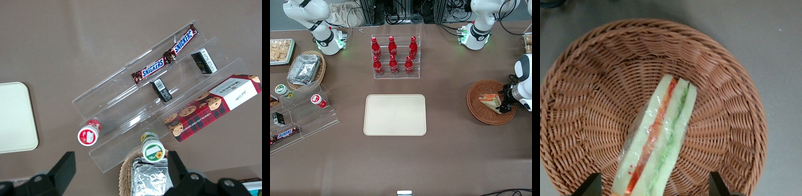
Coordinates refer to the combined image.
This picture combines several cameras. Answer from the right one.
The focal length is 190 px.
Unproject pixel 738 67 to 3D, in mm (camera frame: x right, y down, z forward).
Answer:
(75, -34, 206)

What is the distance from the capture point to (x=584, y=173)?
11.17 inches

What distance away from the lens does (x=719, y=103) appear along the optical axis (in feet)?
0.835

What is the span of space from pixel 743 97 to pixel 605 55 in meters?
0.177

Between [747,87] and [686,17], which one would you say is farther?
[686,17]

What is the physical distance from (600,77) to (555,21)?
0.102 meters

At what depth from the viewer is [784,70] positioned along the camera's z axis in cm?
24.7

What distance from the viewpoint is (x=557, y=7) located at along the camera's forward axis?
272 mm

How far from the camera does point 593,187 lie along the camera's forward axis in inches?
5.14

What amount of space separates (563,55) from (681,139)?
0.547ft

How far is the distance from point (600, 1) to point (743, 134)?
262mm

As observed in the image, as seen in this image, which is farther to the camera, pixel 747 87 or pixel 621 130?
pixel 621 130

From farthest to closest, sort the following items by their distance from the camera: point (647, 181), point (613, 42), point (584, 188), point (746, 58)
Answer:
1. point (746, 58)
2. point (613, 42)
3. point (647, 181)
4. point (584, 188)

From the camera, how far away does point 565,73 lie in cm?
23.4

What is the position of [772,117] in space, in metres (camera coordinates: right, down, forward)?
(0.145, 0.028, 0.260)

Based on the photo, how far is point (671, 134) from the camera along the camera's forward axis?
200mm

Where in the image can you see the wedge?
(657, 145)
